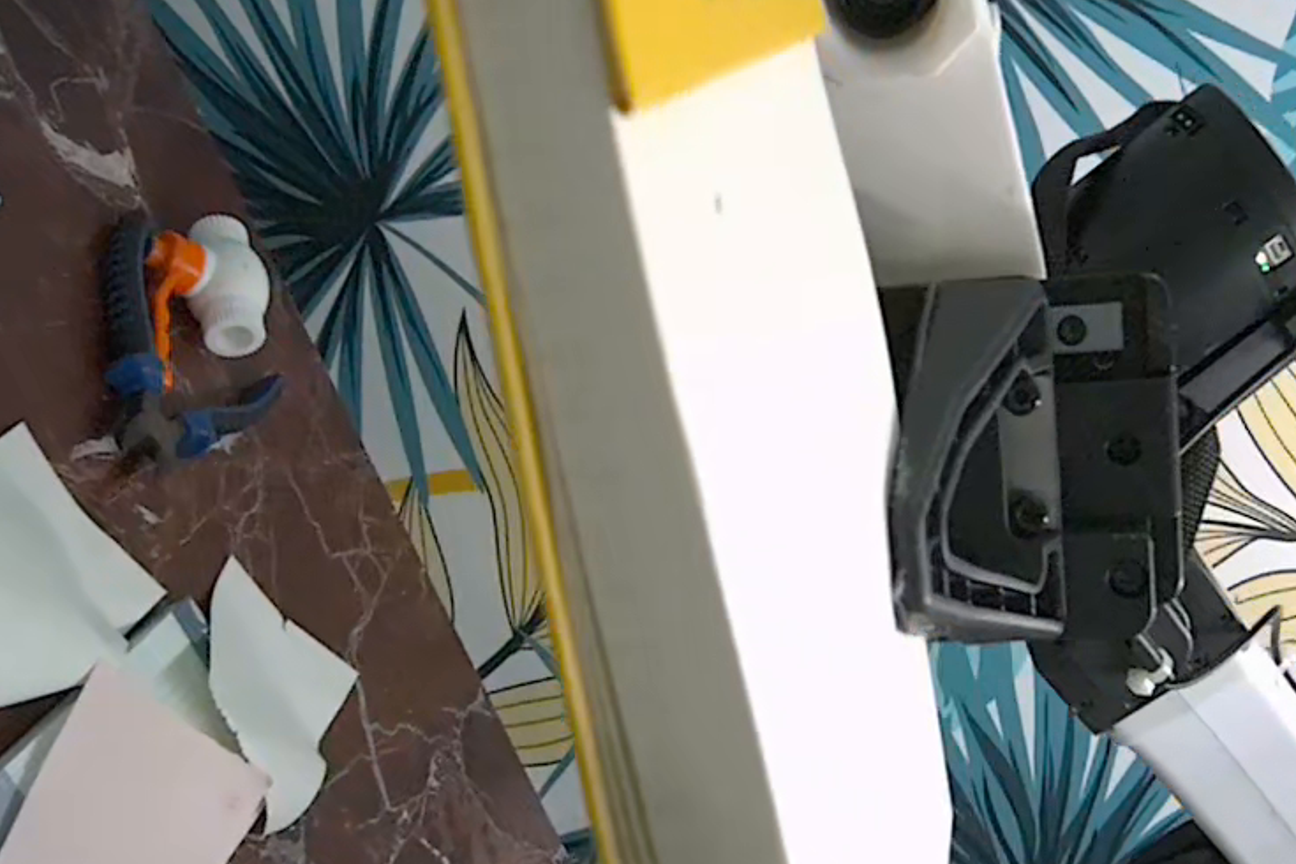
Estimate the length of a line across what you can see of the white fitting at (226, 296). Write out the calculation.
Real size: about 7.6 cm
Opposite edges: (224, 355), (231, 217)
Size in the image = sqrt((231 - 224)^2 + (355 - 217)^2) = 138 px
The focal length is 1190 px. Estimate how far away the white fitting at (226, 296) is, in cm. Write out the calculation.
Depth = focal length * real size / size in the image = 1190 * 7.6 / 138 = 65.5 cm
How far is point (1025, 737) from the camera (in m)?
0.86
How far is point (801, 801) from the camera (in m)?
0.11
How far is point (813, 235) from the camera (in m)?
0.15
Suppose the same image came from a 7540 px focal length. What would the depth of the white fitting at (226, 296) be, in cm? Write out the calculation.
Depth = focal length * real size / size in the image = 7540 * 7.6 / 138 = 415.2 cm
